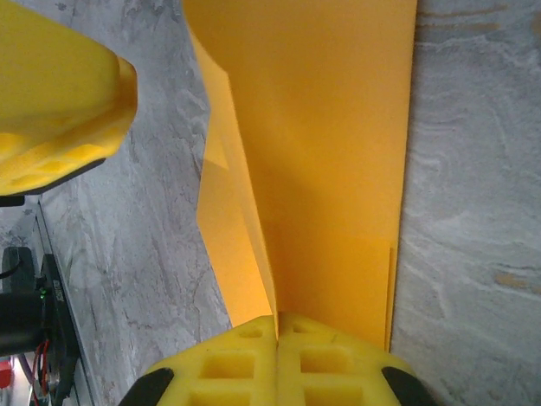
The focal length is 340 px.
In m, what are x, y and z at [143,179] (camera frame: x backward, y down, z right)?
(-0.214, -0.015, -0.080)

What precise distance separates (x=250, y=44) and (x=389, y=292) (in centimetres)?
8.1

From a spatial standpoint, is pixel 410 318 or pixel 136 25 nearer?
pixel 410 318

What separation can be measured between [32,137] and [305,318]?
0.267 feet

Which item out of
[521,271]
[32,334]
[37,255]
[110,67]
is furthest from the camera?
[37,255]

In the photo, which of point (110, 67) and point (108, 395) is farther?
point (108, 395)

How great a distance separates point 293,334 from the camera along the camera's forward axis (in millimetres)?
78

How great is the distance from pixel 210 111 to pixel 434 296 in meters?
0.118

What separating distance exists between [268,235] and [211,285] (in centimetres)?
5.3

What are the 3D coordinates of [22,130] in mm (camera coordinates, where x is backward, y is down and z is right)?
(-78, -17, -57)

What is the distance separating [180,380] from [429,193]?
6.4cm

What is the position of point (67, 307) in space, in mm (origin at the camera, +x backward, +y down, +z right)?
(-344, 107, -208)

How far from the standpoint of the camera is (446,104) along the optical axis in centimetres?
7.5

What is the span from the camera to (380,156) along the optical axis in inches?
3.25

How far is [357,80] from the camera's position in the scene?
8.6cm

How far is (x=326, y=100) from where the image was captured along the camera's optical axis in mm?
91

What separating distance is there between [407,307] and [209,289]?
0.087m

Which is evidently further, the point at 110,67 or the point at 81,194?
the point at 81,194

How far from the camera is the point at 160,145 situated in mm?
198

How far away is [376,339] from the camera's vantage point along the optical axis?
0.081m

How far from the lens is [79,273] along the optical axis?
1.049 ft

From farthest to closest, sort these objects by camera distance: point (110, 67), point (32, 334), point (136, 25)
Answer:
point (32, 334), point (136, 25), point (110, 67)

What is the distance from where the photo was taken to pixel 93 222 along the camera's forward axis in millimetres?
297
